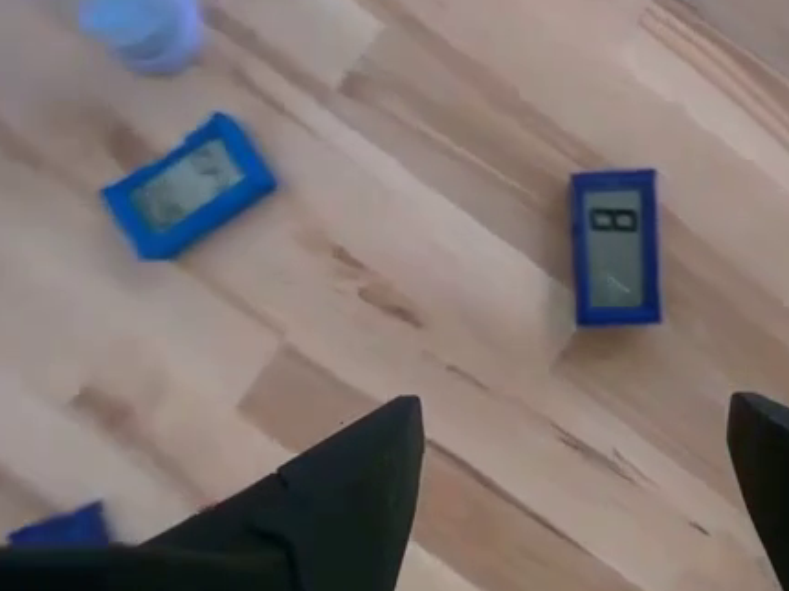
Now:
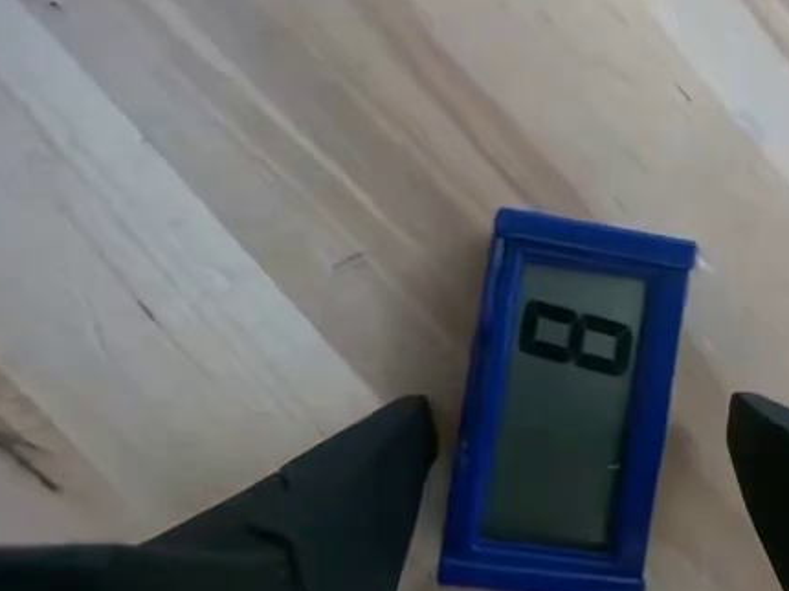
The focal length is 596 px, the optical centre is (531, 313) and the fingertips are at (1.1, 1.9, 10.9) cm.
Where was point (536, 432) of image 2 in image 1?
[601, 258]
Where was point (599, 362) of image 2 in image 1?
[625, 227]
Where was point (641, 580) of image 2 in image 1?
[660, 313]
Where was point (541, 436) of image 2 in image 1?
[603, 260]
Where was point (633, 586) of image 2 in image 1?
[653, 311]
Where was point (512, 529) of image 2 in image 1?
[600, 299]
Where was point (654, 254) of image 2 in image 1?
[639, 177]
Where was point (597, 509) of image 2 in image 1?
[637, 289]
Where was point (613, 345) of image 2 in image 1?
[630, 219]
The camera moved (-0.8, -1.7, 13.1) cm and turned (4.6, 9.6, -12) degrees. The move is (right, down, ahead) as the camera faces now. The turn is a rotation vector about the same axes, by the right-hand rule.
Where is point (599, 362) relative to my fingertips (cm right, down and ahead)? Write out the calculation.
In image 1: (625, 227)
Lens distortion: small
Corrected for the turn = (625, 227) rotated by (-4.6, -9.6, 12) degrees = (535, 287)
Shift in y = 287 - 362 = -75 px
Pixels from centre = 287 - 313 = -26 px
Depth = (focal length * move down - pixels from centre * move ahead) / shift = (596 * (-1.7) - (-26) * 13.1) / (-75) = (-1013.2 - (-340.6)) / (-75) = -672.6 / (-75) = 9.0 cm
Right of the camera = (x - centre x) * depth / focal length = (599 - 531) * 9.0 / 596 = 1.0 cm
Down from the camera = (y - centre y) * depth / focal length = (362 - 313) * 9.0 / 596 = 0.7 cm
From the fingertips = (right, down, depth) - fingertips = (1.0, 0.7, 9.0) - (1.1, 1.9, 10.9) = (-0.1, -1.2, -1.9) cm
If I closed now, would that point be between the fingertips? maybe
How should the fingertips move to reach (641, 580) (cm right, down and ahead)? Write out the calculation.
In image 1: (660, 313)
Lens distortion: small
Corrected for the turn = (660, 313) rotated by (-4.6, -9.6, 12) degrees = (552, 376)
Shift in y = 376 - 580 = -204 px
Pixels from centre = 376 - 313 = 63 px
Depth = (focal length * move down - pixels from centre * move ahead) / shift = (596 * (-1.7) - 63 * 13.1) / (-204) = (-1013.2 - 825.3) / (-204) = -1838.5 / (-204) = 9.0 cm
Right of the camera = (x - centre x) * depth / focal length = (641 - 531) * 9.0 / 596 = 1.7 cm
Down from the camera = (y - centre y) * depth / focal length = (580 - 313) * 9.0 / 596 = 4.0 cm
From the fingertips = (right, down, depth) - fingertips = (1.7, 4.0, 9.0) - (1.1, 1.9, 10.9) = (0.6, 2.1, -1.9) cm
If I closed now, would that point be between the fingertips? maybe
